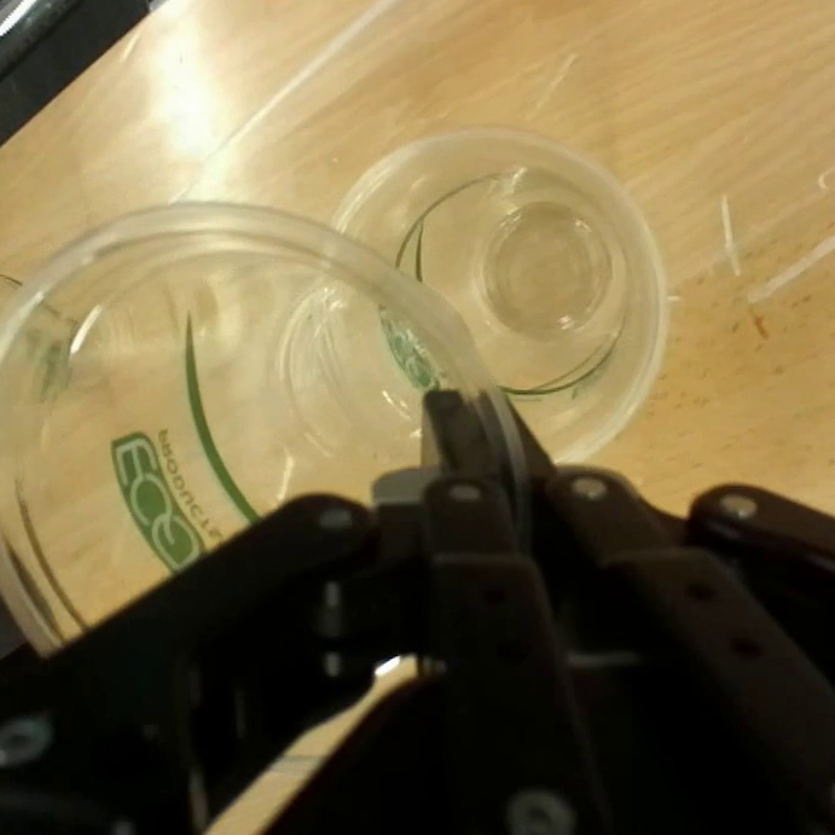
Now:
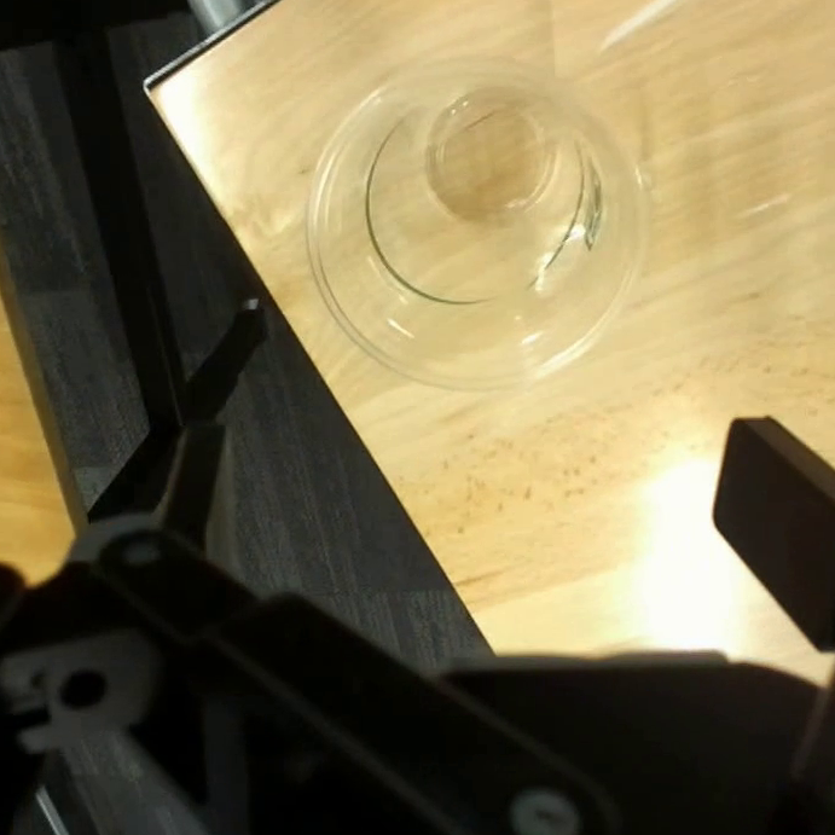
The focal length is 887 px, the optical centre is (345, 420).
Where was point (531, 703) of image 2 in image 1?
on the gripper
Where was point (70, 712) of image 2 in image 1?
on the gripper
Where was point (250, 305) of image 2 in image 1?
hidden
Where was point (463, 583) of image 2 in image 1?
hidden
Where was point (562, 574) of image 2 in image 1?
hidden
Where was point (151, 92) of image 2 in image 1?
out of view
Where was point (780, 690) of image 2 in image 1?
on the gripper
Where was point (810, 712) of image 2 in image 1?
on the gripper
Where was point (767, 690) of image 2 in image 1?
on the gripper
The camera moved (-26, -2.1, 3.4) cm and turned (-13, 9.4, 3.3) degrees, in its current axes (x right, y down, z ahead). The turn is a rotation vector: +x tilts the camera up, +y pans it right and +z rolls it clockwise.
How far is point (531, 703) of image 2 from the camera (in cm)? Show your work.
Match in image 1: it moves with the camera, so can't triangulate
Depth by eye ≈ 8.7 cm
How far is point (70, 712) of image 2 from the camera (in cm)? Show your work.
Match in image 1: it moves with the camera, so can't triangulate
Depth by eye ≈ 11.3 cm
